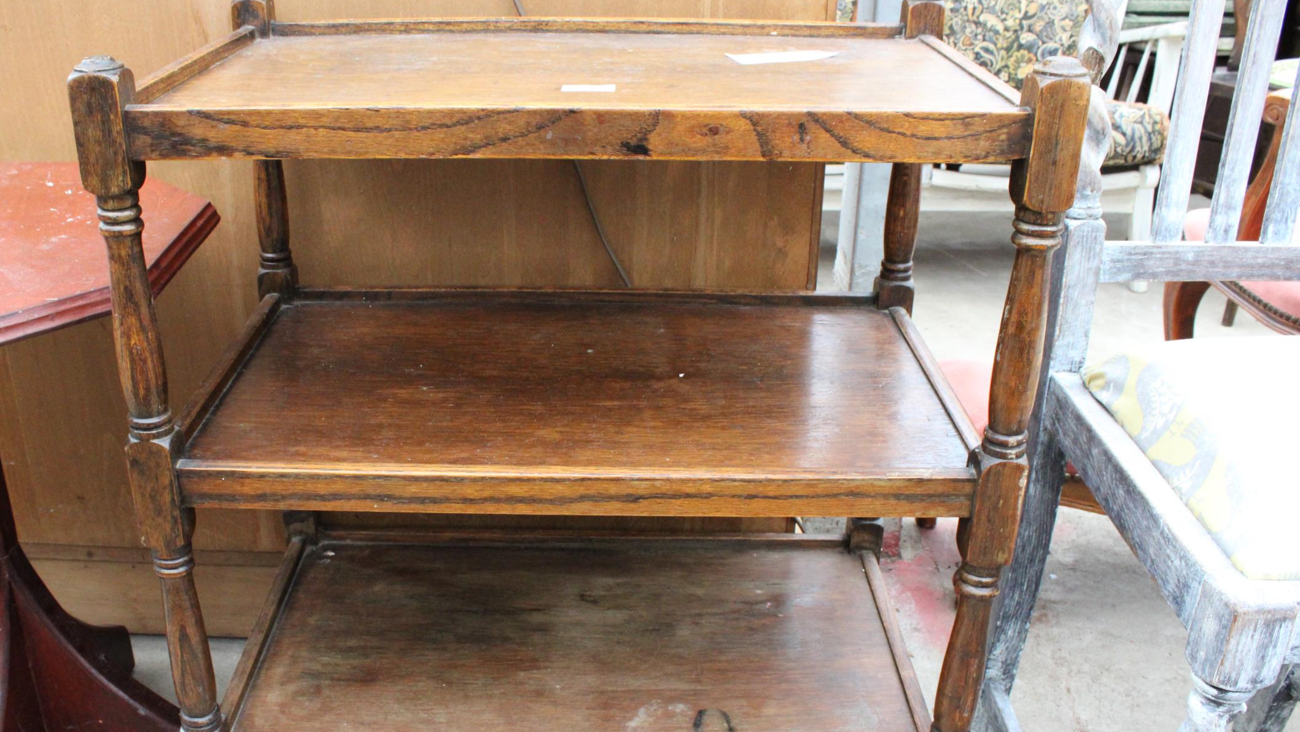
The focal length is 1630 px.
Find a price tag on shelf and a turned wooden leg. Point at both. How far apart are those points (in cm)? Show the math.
Price tag on shelf: at (779, 57), depth ≈ 133.5 cm
Turned wooden leg: at (153, 450), depth ≈ 123.0 cm
Difference across the image ≈ 58.5 cm
Depth difference = 133.5 - 123.0 = 10.5 cm
Distance = √(difference across the image² + depth difference²) = √(58.5² + 10.5²) = 59.4 cm
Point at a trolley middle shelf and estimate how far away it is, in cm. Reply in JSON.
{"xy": [575, 407], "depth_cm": 133.5}
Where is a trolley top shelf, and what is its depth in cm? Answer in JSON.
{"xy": [579, 92], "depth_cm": 117.4}
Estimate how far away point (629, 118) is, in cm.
111.4
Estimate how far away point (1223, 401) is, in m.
1.229
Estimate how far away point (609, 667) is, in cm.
146.4
